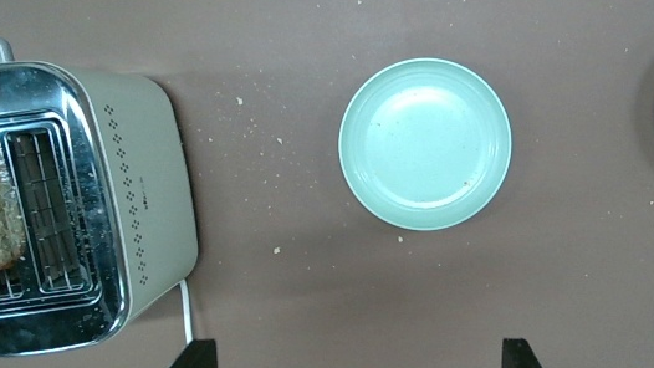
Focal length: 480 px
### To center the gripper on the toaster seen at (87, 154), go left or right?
Should be left.

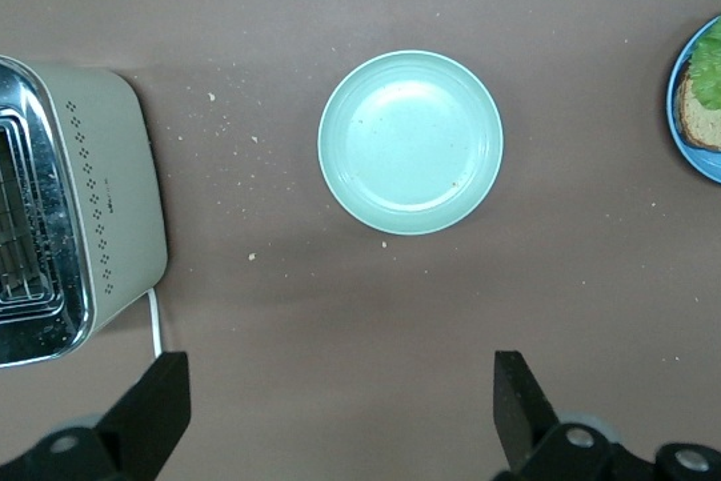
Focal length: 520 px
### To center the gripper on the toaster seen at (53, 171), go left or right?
Should be left.

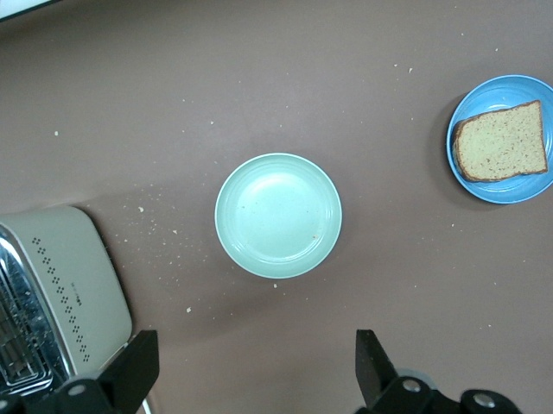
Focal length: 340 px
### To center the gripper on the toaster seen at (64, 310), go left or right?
Should be left.

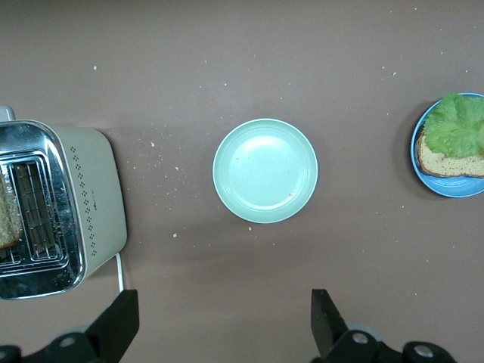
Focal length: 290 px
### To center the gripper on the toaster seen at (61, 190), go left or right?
Should be left.

